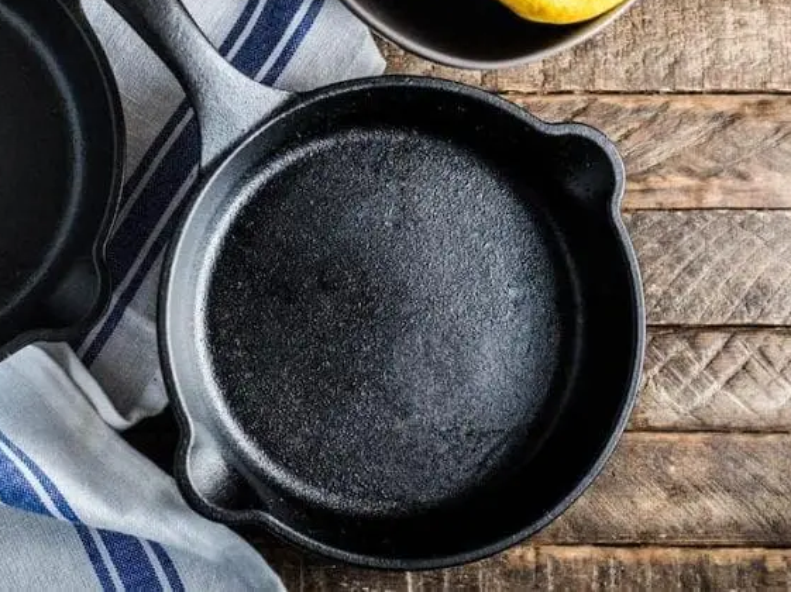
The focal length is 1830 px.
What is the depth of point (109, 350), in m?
0.633
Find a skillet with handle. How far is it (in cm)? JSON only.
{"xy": [375, 289], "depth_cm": 62.7}
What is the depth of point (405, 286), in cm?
62.7
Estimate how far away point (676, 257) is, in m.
0.655
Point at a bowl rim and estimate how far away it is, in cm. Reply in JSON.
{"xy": [578, 30], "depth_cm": 59.5}
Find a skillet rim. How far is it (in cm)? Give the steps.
Pixel: (179, 399)
Opposite edges: (205, 516), (594, 130)
Apparent size = √((594 − 205)² + (516 − 130)²) = 548 px
Real size ≈ 17.8 cm
Distance = focal length × real size ÷ apparent size = 1830 × 17.8 ÷ 548 = 59.4 cm
